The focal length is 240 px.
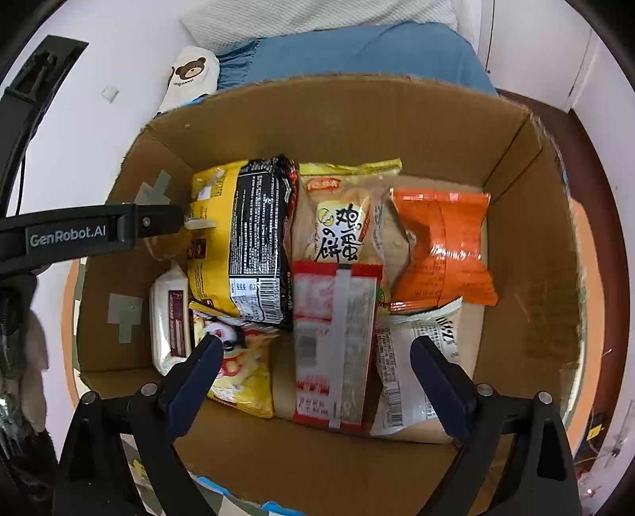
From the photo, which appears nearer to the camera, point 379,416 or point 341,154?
point 379,416

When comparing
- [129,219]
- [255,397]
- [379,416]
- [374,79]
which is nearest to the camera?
[129,219]

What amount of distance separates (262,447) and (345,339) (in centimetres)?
9.9

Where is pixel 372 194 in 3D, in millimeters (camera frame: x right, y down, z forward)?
(41, -54, 169)

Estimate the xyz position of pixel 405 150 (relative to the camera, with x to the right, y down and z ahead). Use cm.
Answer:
(7.2, -9.6, 17.4)

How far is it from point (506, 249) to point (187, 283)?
26.4 centimetres

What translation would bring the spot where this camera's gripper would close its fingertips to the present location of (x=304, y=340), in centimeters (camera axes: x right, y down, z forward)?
(-0.9, 1.5, 4.3)

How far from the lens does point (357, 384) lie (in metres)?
0.163

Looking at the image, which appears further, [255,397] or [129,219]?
[255,397]

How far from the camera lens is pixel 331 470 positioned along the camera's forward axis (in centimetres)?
11.7

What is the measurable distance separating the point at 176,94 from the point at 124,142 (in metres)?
0.344

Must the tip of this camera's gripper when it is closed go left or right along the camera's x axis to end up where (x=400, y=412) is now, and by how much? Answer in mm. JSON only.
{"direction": "right", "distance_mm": 55}

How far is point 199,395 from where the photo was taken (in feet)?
0.257

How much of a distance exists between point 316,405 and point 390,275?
0.120 m

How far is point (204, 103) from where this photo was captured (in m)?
0.150

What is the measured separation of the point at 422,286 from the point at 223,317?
0.150m

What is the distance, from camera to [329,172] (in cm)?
19.2

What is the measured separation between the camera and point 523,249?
0.409 ft

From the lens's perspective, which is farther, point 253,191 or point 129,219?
point 253,191

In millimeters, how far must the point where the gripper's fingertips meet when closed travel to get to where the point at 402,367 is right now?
65

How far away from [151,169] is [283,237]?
163 mm

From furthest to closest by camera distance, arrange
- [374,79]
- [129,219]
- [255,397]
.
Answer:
1. [255,397]
2. [374,79]
3. [129,219]

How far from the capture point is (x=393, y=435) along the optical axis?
16.2cm

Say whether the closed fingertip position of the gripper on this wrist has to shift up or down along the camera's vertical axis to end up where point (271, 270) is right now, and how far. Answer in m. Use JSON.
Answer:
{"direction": "up", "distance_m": 0.035}

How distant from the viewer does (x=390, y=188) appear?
175 mm

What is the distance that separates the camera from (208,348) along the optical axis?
0.094 metres

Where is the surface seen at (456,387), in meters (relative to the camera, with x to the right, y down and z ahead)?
(0.048, 0.041, 0.068)
